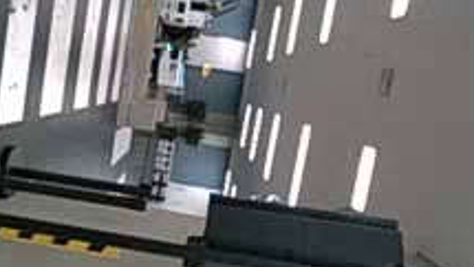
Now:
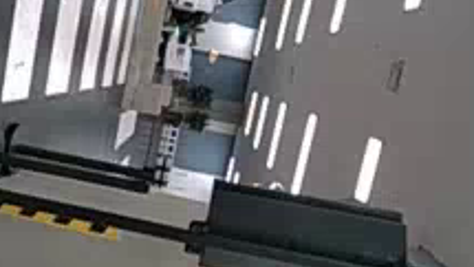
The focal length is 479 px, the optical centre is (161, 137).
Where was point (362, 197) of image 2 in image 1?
[358, 206]
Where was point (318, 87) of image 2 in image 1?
[311, 97]
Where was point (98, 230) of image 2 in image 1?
[97, 250]
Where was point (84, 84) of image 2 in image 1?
[78, 103]
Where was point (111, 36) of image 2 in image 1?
[103, 54]
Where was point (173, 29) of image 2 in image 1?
[164, 45]
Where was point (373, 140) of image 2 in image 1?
[368, 148]
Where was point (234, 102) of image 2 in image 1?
[228, 115]
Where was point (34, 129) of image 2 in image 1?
[29, 150]
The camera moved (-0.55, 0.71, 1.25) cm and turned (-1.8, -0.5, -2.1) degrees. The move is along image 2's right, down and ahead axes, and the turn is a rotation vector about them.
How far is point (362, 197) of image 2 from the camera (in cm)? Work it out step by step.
In image 1: (358, 206)
Lens distortion: small
Without the rotation = (358, 206) rotated by (1.8, 0.5, 2.1) degrees = (360, 198)
Disparity in x = 360 - 362 = -2 px, too small to triangulate
Estimated depth ≈ 428.7 cm
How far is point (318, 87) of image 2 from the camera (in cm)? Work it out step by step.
In image 1: (311, 97)
Lens distortion: small
Without the rotation = (311, 97) rotated by (1.8, 0.5, 2.1) degrees = (318, 87)
Disparity in x = 318 - 318 = 0 px, too small to triangulate
Estimated depth ≈ 662.2 cm
